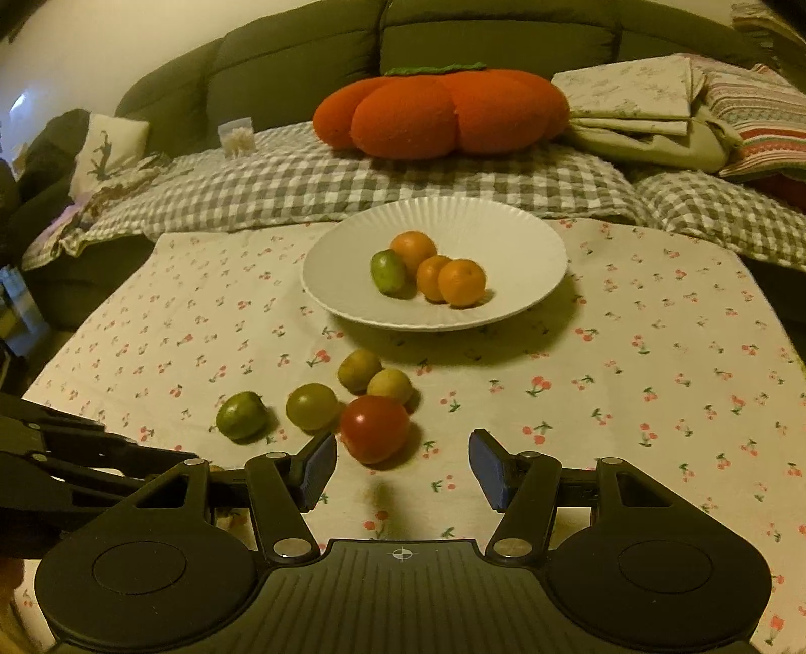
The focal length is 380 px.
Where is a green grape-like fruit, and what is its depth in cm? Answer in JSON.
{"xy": [313, 406], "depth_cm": 21.4}
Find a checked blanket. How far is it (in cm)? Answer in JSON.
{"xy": [313, 185], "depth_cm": 43.9}
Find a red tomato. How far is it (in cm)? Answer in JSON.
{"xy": [375, 428], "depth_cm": 18.6}
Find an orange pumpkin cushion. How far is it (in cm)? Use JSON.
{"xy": [438, 113], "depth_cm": 35.7}
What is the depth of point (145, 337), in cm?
32.4
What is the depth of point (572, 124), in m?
0.477
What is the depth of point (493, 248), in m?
0.325
